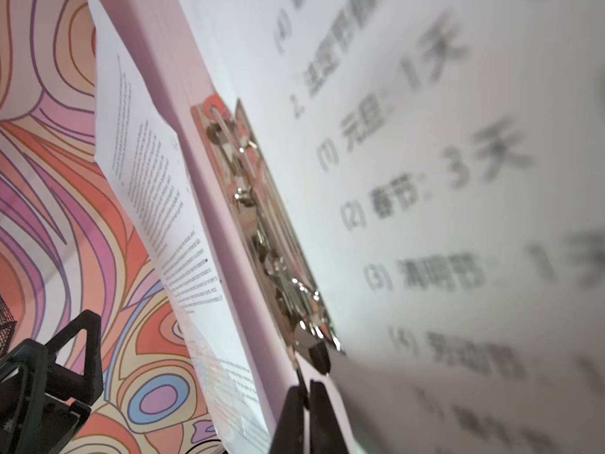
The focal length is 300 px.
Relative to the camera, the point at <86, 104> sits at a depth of 51 cm.
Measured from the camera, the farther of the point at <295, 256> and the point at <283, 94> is the point at <295, 256>.
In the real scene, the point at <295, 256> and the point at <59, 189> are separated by 58 cm, point to point.
